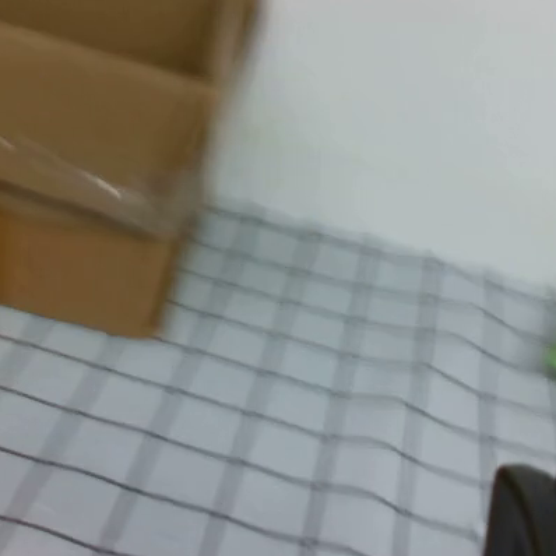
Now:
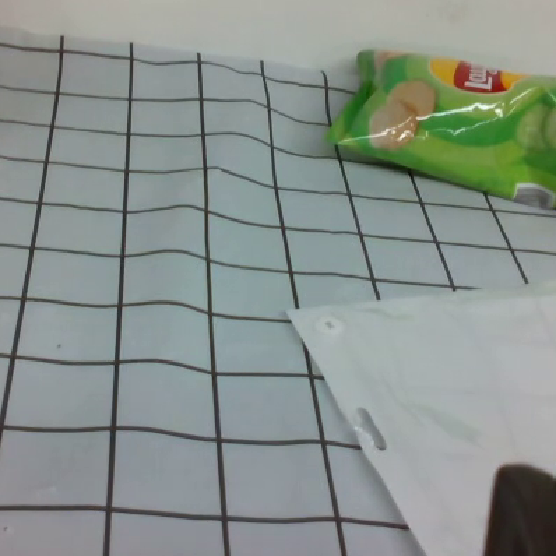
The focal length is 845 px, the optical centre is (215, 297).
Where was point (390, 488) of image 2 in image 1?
out of view
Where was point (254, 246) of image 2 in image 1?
[452, 450]
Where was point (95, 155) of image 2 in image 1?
[320, 335]
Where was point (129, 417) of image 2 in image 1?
out of view
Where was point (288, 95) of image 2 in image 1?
[510, 304]
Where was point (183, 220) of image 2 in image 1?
[391, 411]
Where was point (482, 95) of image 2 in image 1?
out of view
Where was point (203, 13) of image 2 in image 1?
[441, 219]
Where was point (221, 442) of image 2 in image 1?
out of view
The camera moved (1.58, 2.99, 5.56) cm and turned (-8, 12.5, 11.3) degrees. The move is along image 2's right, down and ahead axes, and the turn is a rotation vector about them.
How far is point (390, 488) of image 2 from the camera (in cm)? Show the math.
Match in image 1: out of view, so can't triangulate
Depth by eye ≈ 38.5 cm
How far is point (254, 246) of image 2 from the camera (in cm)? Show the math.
Match in image 1: (452, 450)
Lens distortion: small
Without the rotation = (452, 450) rotated by (8, -12.5, -11.3) degrees = (274, 298)
Parallax in y = 298 − 246 = 52 px
Pixels from centre = 298 − 297 = 1 px
Depth = (focal length × move down − pixels from centre × move ahead) ÷ parallax = (845 × 2.99 − 1 × 5.56) ÷ 52 = (2526.55 − 5.56) ÷ 52 = 2520.99 ÷ 52 = 48.5 cm
